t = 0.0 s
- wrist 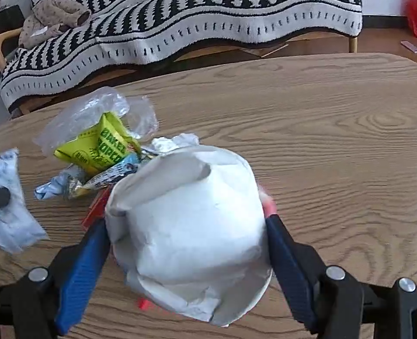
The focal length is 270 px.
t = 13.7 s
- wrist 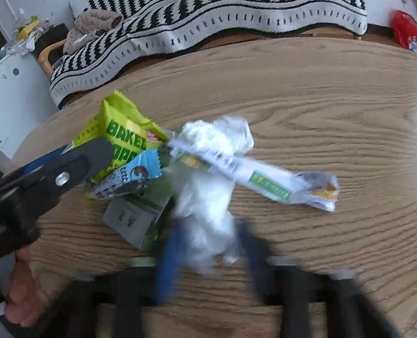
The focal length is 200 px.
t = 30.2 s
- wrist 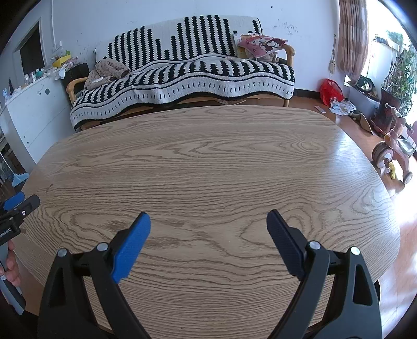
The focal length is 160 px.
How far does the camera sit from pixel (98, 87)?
roughly 88.0 centimeters

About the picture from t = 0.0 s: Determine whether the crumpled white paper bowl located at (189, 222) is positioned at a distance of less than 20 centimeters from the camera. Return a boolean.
true

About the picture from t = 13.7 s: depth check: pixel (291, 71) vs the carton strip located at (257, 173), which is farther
pixel (291, 71)

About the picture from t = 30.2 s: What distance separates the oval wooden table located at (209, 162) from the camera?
roughly 30.1 centimeters

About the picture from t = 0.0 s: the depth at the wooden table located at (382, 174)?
roughly 24.6 centimeters

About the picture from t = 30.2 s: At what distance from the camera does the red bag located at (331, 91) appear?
roughly 141.7 centimeters

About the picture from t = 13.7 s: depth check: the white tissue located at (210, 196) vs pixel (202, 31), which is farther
pixel (202, 31)

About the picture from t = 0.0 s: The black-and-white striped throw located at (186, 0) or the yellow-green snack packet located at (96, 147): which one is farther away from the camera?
the black-and-white striped throw

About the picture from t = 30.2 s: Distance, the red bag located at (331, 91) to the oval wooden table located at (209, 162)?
roughly 217.7 centimeters

